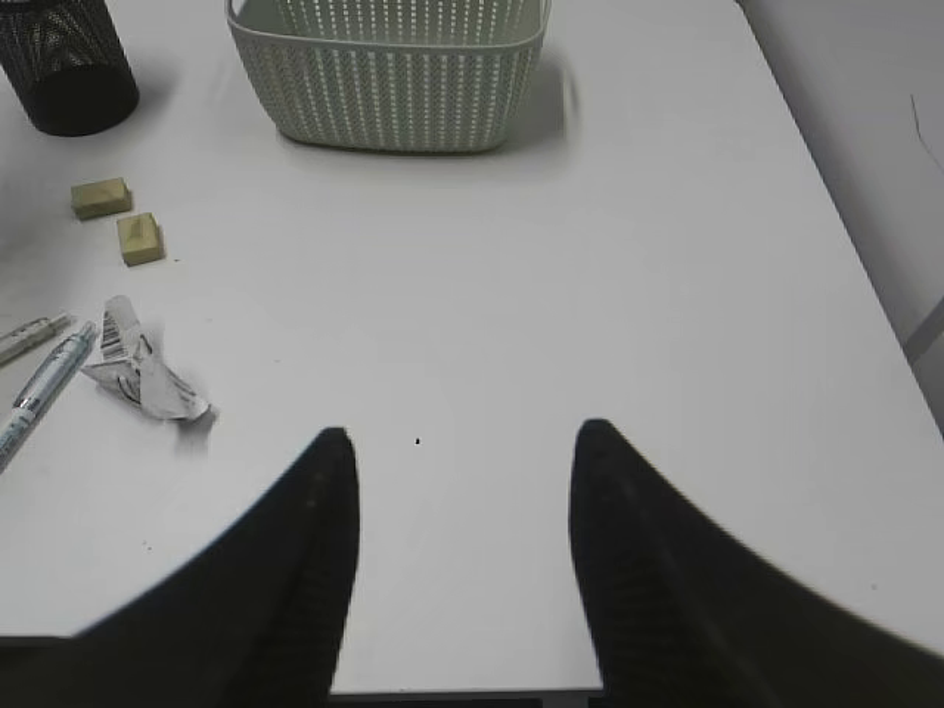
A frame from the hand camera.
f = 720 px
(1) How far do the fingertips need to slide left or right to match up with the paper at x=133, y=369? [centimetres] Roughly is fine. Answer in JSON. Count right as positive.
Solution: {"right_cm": -18}
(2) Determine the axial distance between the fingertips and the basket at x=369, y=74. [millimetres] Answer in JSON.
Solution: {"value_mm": 377}
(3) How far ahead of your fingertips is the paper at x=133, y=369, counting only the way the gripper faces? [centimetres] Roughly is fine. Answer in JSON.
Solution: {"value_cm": 25}
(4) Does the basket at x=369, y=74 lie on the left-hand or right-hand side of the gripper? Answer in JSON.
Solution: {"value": "left"}
